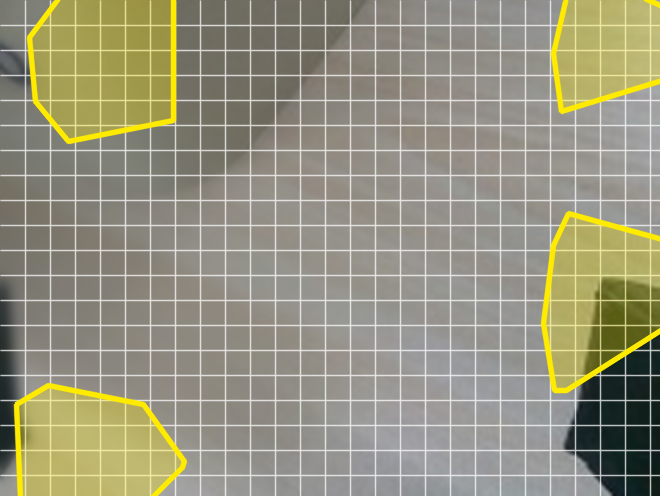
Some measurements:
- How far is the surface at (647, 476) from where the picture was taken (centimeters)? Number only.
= 8.7
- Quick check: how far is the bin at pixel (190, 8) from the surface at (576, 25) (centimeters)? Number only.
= 11.1
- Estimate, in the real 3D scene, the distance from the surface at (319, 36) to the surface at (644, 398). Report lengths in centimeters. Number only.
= 16.7
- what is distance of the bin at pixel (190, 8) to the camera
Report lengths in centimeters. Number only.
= 17.8
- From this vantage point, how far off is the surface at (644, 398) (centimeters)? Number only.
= 8.7
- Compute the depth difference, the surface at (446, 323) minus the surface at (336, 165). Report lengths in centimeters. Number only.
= -3.6
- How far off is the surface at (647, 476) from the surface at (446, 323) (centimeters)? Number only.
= 8.3
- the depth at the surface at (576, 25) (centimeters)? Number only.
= 22.2
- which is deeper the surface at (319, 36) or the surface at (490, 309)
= surface at (319, 36)
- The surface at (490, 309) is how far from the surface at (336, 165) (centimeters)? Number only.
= 6.1
